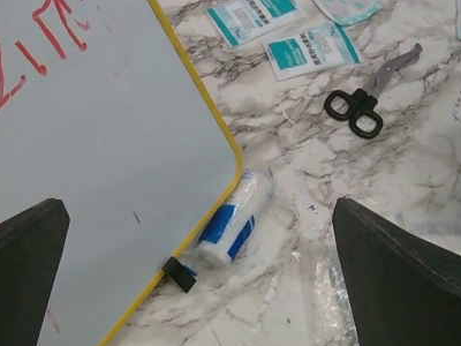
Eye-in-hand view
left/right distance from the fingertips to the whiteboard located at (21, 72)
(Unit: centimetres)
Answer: 10.3 to the left
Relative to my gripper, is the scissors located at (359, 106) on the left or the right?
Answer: right
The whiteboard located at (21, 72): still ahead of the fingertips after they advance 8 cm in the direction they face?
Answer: Yes
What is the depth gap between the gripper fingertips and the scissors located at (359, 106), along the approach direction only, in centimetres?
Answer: 24.8
